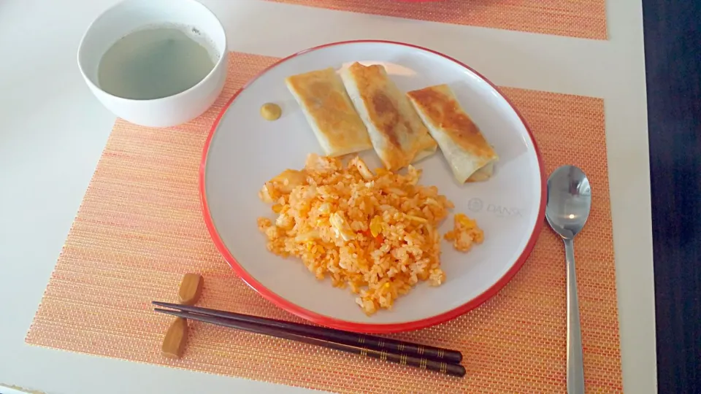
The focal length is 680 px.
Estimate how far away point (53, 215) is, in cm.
56.0
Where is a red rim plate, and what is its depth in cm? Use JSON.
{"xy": [366, 325], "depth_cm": 47.7}
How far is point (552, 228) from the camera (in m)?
0.543
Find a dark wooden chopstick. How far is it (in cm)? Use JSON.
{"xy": [332, 334], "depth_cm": 48.7}
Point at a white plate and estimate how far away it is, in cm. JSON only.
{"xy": [290, 146], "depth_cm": 57.9}
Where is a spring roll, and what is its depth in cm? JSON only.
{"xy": [387, 117], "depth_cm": 57.7}
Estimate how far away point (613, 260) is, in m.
0.535
